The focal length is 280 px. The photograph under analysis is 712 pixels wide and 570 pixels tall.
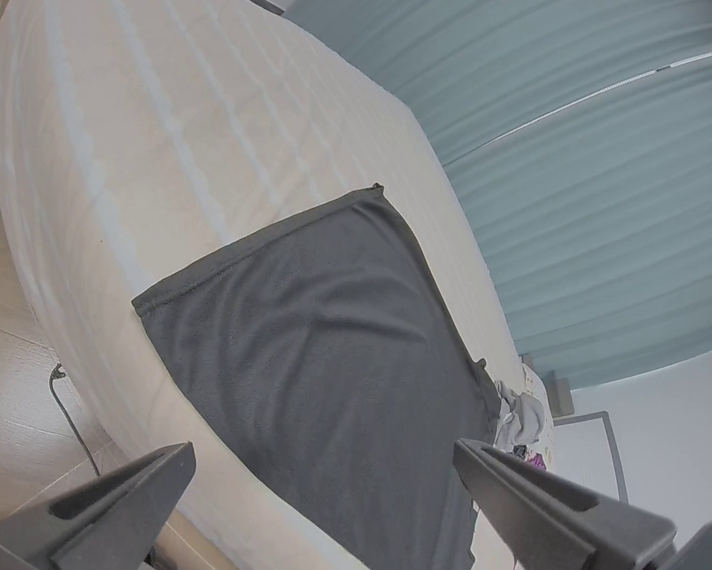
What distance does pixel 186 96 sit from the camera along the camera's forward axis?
0.213m

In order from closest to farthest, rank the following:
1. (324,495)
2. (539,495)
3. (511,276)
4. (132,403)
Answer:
(539,495) < (132,403) < (324,495) < (511,276)

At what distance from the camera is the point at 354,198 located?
396mm

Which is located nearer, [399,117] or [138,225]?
[138,225]

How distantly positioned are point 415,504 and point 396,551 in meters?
0.062

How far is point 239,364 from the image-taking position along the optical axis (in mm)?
177

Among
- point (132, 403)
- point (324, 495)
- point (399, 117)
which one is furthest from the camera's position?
point (399, 117)

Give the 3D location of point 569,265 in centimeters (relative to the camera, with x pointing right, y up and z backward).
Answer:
(126.7, 13.7, -148.1)

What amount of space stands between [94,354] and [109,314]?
5.4 cm

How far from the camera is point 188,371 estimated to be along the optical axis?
0.152 metres

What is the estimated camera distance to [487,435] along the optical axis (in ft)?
1.793

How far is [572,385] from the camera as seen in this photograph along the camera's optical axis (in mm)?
1720

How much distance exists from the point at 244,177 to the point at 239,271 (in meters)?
0.102

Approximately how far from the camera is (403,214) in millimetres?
550

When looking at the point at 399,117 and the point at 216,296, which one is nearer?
the point at 216,296

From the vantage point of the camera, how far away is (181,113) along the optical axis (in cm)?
20.5

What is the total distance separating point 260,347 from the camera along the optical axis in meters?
0.194

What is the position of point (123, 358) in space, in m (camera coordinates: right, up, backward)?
(-0.154, -0.046, -0.148)

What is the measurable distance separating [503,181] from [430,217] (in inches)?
43.61

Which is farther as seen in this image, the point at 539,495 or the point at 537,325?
the point at 537,325

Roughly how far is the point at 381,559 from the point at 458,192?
174.7 centimetres

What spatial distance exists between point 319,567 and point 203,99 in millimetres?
453

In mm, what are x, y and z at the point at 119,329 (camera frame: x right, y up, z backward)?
(-153, -26, -145)
